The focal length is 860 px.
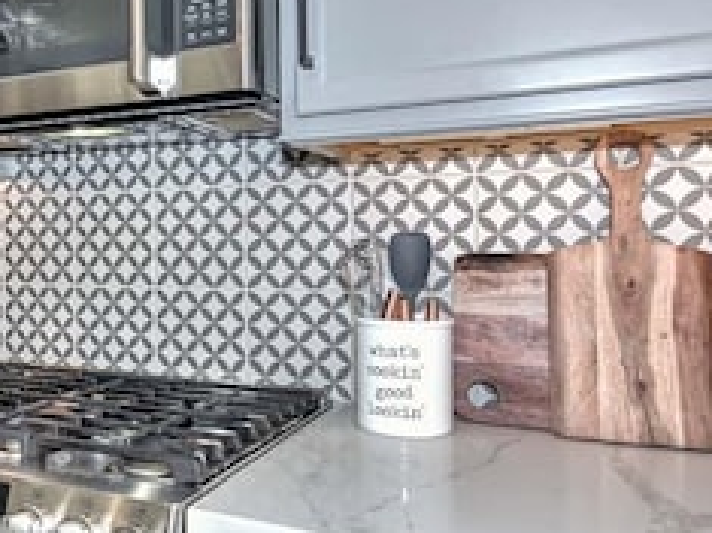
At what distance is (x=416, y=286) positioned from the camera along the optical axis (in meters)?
1.39

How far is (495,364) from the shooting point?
1429mm

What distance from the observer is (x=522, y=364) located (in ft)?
4.65

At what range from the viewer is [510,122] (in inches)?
45.7

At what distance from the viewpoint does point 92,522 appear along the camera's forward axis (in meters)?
0.95

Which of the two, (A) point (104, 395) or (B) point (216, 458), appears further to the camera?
(A) point (104, 395)

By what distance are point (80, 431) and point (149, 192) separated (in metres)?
0.61

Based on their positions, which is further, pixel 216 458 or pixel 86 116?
pixel 86 116

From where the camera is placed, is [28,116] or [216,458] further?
[28,116]

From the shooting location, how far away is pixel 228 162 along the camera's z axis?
1574 millimetres

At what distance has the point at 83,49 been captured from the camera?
1.25 m

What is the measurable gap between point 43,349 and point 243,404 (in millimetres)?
592

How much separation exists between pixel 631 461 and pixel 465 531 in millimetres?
407

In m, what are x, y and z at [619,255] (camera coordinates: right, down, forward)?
(0.36, -0.02, 1.37)

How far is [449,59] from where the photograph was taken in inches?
46.1

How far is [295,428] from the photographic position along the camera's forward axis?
4.39 ft

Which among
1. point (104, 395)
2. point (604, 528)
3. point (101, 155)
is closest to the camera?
point (604, 528)

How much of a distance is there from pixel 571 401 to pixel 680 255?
0.83 ft

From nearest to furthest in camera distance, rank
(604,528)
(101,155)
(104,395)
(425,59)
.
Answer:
(604,528)
(425,59)
(104,395)
(101,155)

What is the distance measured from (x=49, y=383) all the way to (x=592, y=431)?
89 cm

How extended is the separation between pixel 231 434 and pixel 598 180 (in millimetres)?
675

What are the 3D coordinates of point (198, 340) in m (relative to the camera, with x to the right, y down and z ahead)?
(-0.30, 0.14, 1.60)

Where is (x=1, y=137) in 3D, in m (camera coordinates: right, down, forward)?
(-0.66, -0.24, 1.49)
